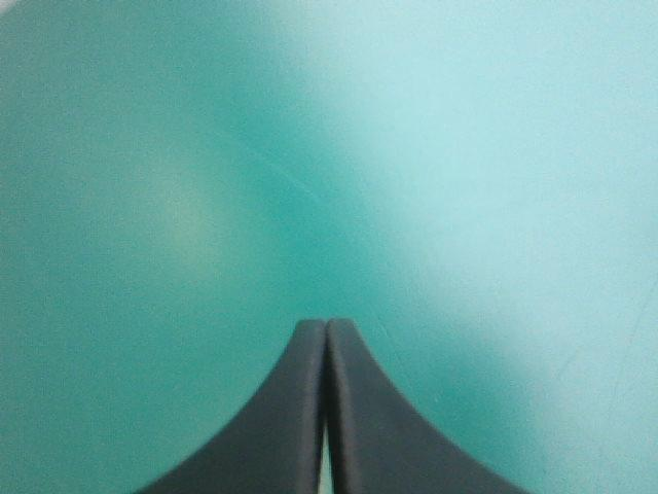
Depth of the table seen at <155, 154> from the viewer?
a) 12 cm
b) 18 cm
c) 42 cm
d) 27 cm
c

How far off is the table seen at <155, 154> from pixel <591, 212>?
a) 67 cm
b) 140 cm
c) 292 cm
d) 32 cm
d

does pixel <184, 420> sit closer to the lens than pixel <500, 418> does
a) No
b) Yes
a

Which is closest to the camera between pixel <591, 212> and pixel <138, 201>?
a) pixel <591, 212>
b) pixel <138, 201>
a

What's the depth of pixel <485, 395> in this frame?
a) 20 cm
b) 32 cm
b

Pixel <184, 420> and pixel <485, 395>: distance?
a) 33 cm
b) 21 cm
b

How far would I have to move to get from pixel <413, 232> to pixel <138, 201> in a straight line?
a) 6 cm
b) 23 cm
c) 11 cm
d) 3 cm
b

